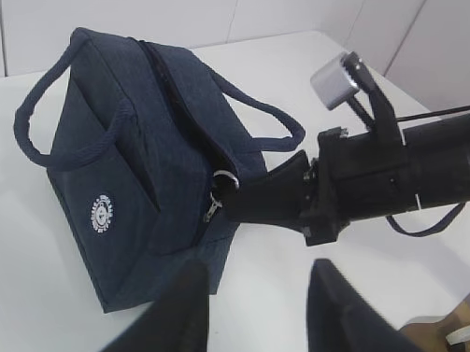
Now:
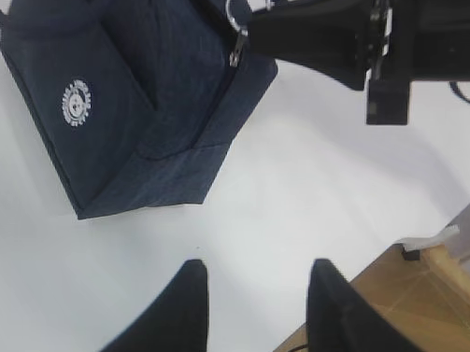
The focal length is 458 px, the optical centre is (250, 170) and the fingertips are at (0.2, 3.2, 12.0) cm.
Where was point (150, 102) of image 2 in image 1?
[155, 208]
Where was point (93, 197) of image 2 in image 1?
[116, 291]
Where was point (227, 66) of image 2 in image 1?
[210, 176]
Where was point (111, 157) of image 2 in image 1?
[129, 254]
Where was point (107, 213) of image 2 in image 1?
[129, 305]
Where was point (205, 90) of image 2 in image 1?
[193, 194]
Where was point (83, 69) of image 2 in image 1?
[106, 186]
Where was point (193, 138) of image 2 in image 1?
[196, 236]
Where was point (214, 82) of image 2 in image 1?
[200, 187]
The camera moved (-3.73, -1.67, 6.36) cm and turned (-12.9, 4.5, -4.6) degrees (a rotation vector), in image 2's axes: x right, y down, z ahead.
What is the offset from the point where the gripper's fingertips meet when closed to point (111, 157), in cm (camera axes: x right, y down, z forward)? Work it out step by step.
In image 1: (129, 254)
Lens distortion: small
Without the rotation = (129, 254) rotated by (12.9, -4.5, 4.6) degrees = (89, 139)
Shift in x = 89 - 111 = -22 px
Pixels from centre = 89 - 250 = -161 px
Depth = (focal length * move right - pixels from centre * move ahead) / shift = (458 * (-3.73) - (-161) * 6.36) / (-22) = (-1708.34 - (-1023.96)) / (-22) = -684.38 / (-22) = 31.1 cm
Right of the camera = (x - centre x) * depth / focal length = (111 - 250) * 31.1 / 458 = -9.4 cm
Down from the camera = (y - centre y) * depth / focal length = (157 - 170) * 31.1 / 458 = -0.9 cm
From the fingertips = (right, down, depth) - fingertips = (-9.4, -0.9, 31.1) - (0.2, 3.2, 12.0) = (-9.6, -4.1, 19.1) cm
Between the fingers? no
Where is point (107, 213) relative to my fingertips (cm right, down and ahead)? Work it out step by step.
In image 1: (129, 305)
Lens distortion: small
Without the rotation = (129, 305) rotated by (12.9, -4.5, 4.6) degrees = (89, 189)
Shift in y = 189 - 213 = -24 px
Pixels from centre = 189 - 170 = 19 px
Depth = (focal length * move down - pixels from centre * move ahead) / shift = (458 * (-1.67) - 19 * 6.36) / (-24) = (-764.86 - 120.84) / (-24) = -885.7 / (-24) = 36.9 cm
Right of the camera = (x - centre x) * depth / focal length = (107 - 250) * 36.9 / 458 = -11.5 cm
Down from the camera = (y - centre y) * depth / focal length = (213 - 170) * 36.9 / 458 = 3.5 cm
From the fingertips = (right, down, depth) - fingertips = (-11.5, 3.5, 36.9) - (0.2, 3.2, 12.0) = (-11.7, 0.3, 24.9) cm
Between the fingers? no
